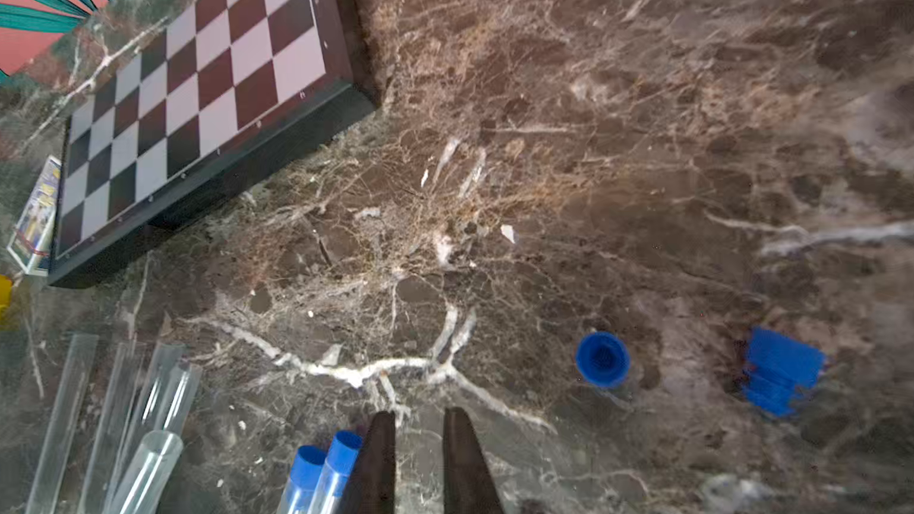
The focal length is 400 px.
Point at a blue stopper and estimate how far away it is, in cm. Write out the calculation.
Position in the image: (603, 356)
Endpoints: (588, 381), (617, 338)
Apparent span = √((617 − 588)² + (381 − 338)²) = 52 px
Physical span ≈ 1.6 cm
Distance = focal length × physical span ÷ apparent span = 400 × 1.6 ÷ 52 = 12.3 cm
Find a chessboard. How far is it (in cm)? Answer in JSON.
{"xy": [246, 84], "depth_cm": 23.8}
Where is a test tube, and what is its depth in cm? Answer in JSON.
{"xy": [294, 507], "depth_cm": 17.5}
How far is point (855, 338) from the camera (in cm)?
11.7
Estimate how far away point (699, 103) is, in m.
0.15
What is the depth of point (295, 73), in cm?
22.0
